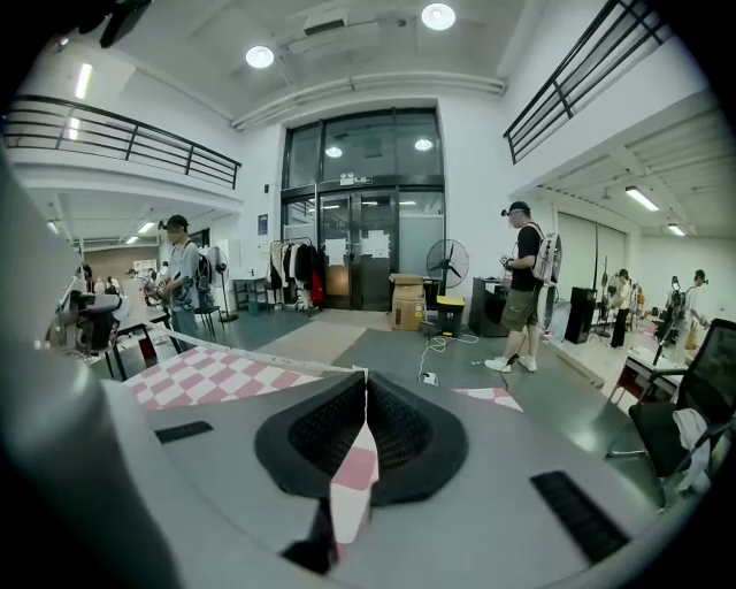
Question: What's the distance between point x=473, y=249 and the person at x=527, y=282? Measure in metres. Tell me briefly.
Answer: 1.58 metres or so.

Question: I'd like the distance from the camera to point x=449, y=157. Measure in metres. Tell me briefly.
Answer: Looks like 2.50 metres.

